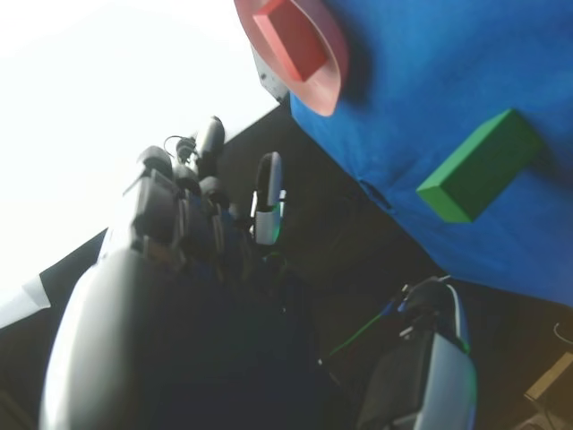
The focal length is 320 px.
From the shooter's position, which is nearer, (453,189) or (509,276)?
(453,189)

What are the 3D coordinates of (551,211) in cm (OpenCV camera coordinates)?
(16.5, -2.1, 19.1)

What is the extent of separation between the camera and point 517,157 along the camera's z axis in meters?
0.15

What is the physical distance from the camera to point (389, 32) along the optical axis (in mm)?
180

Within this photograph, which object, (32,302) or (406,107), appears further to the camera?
(32,302)

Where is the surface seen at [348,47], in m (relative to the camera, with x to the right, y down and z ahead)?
(0.040, -0.143, 0.220)

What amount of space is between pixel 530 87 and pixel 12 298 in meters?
0.75

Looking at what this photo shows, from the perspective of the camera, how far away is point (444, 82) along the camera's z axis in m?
0.18

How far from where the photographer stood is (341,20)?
203mm

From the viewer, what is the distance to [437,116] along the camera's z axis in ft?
0.68

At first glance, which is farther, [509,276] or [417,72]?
[509,276]

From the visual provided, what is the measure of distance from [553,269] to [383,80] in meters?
0.20

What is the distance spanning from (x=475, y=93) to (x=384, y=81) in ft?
0.24

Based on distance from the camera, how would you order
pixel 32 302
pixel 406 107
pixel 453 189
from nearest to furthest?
pixel 453 189
pixel 406 107
pixel 32 302

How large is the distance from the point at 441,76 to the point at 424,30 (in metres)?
0.03

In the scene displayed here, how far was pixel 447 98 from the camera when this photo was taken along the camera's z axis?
185 mm

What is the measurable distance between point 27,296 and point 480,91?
27.73 inches

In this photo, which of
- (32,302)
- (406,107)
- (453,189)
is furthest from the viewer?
(32,302)

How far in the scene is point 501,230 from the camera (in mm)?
252

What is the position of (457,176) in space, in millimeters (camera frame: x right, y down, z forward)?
(77, -31, 144)

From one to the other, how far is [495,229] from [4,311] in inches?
29.63

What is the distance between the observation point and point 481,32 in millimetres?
137

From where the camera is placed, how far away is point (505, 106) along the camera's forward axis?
15.7 centimetres
